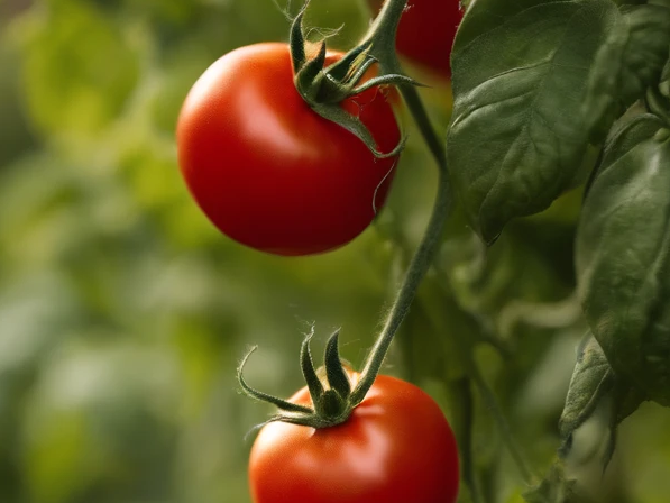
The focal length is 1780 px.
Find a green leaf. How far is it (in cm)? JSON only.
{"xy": [540, 82], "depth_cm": 44.4}
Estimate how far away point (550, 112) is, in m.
0.441
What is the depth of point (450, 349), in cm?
52.8
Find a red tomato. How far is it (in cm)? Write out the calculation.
Location: (282, 155)
Edge pixels: (190, 95), (375, 216)
Apparent span = √((375 - 190)² + (216 - 95)²) = 221 px
Physical span ≈ 5.9 cm
Depth = focal length × physical span / apparent span = 1780 × 5.9 / 221 = 47.5 cm
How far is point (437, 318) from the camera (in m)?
0.526
